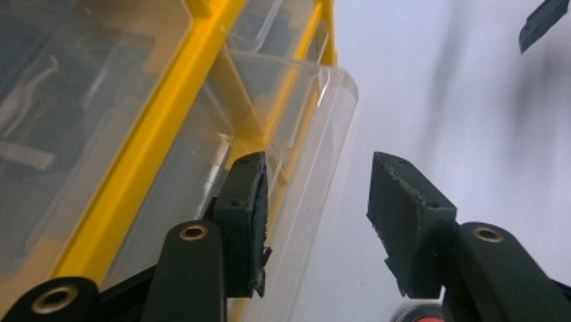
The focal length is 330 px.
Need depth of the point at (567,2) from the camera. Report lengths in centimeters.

around 23.1 cm

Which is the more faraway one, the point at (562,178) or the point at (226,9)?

the point at (562,178)

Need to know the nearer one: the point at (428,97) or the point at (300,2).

the point at (300,2)

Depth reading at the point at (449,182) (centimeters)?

around 30.4 cm

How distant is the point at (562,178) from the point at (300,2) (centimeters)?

around 28.0 cm

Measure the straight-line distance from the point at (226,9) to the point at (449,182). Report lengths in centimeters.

around 26.0 cm

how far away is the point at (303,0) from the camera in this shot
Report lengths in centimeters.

around 22.5 cm

